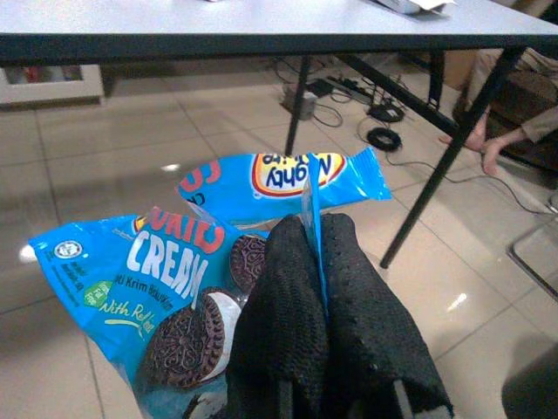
What is the direct line distance between point 95,243 and point 321,260? Give it in cm. Leave out the unit. Answer: 11.4
In three-dimensional space, how far apart are point 255,168 and the blue cookie wrapper at 219,263? Give it in cm. Leave out the unit. Answer: 4.2
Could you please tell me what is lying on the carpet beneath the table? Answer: The floor beneath the table is actually shiny tile rather than carpet, and there are black cables lying on it.
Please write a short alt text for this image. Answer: Dark gripper fingers pinching a blue cookie wrapper near a table in a tiled room.
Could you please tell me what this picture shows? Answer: A gripper with dark, textured fingers holds a torn blue cookie wrapper above a shiny tiled floor, with a table, some cables and part of a person in the background.
Tell me whether the blue cookie wrapper at 219,263 is closer to the camera than point 95,243. (Y/N) Answer: Y.
